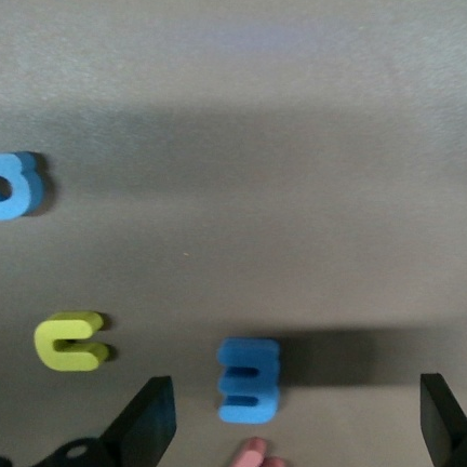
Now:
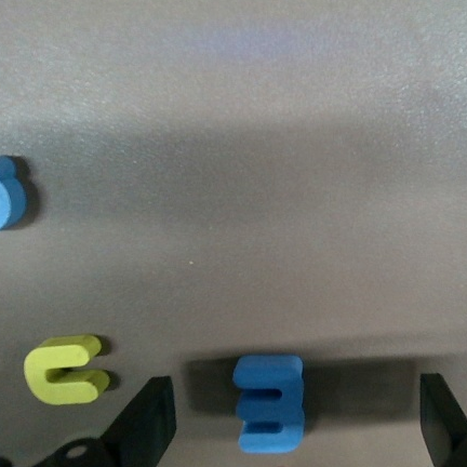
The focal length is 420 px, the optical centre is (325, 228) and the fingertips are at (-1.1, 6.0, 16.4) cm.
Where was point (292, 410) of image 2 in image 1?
[268, 387]
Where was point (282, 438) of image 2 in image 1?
[258, 411]
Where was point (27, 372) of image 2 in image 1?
[37, 341]
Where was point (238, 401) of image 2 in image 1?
[220, 376]
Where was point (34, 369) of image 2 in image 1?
[42, 338]
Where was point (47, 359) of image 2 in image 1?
[54, 331]
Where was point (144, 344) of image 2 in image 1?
[140, 322]
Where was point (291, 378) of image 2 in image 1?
[270, 359]
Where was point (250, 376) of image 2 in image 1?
[232, 356]
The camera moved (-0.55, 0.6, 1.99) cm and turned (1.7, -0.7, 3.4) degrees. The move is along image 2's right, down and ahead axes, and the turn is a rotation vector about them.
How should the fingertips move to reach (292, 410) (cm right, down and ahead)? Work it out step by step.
Same point in image 1: (268, 387)
Lens distortion: small
Corrected for the turn = (268, 387) rotated by (-1.7, 0.7, -3.4) degrees = (283, 404)
Parallax in x = 283 - 292 = -9 px, too small to triangulate
Depth ≈ 14.8 cm
Right of the camera = (x - centre x) * depth / focal length = (292 - 325) * 14.8 / 420 = -1.2 cm
Down from the camera = (y - centre y) * depth / focal length = (410 - 228) * 14.8 / 420 = 6.4 cm
From the fingertips = (right, down, depth) - fingertips = (-1.2, 6.4, 14.8) - (-1.1, 6.0, 16.4) = (-0.1, 0.4, -1.6) cm
Between the fingers? yes
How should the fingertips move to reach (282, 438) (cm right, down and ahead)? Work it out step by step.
Same point in image 1: (258, 411)
Lens distortion: small
Corrected for the turn = (258, 411) rotated by (-1.7, 0.7, -3.4) degrees = (274, 429)
Parallax in y = 429 - 438 = -9 px, too small to triangulate
Depth ≈ 15.1 cm
Right of the camera = (x - centre x) * depth / focal length = (282 - 325) * 15.1 / 420 = -1.5 cm
Down from the camera = (y - centre y) * depth / focal length = (438 - 228) * 15.1 / 420 = 7.5 cm
From the fingertips = (right, down, depth) - fingertips = (-1.5, 7.5, 15.1) - (-1.1, 6.0, 16.4) = (-0.4, 1.5, -1.3) cm
Between the fingers? maybe
